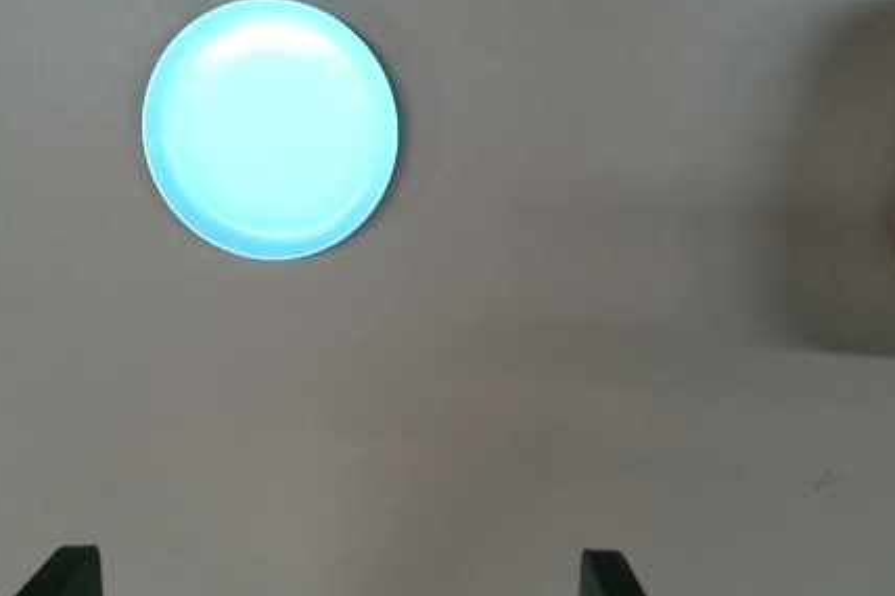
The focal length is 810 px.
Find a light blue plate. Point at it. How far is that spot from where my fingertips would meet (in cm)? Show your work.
Where the fingertips would meet: at (340, 595), depth ~ 16.4 cm
Light blue plate: at (270, 118), depth ~ 58.8 cm
Forward = object depth - fingertip depth = 58.8 - 16.4 = 42.4 cm
Right of the fingertips ~ -7.7 cm
Down from the fingertips ~ -18.6 cm
Total distance = sqrt(forward**2 + right**2 + down**2) = sqrt(42.4**2 + (-7.7)**2 + (-18.6)**2) = 46.9 cm
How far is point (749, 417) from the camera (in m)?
0.631
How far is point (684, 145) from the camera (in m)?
0.583
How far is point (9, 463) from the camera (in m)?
0.678
